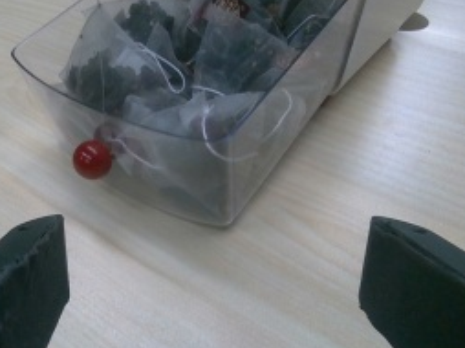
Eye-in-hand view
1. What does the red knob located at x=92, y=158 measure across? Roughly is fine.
Best guess: 2 cm.
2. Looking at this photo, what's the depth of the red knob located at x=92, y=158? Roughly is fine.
Its depth is about 17 cm.
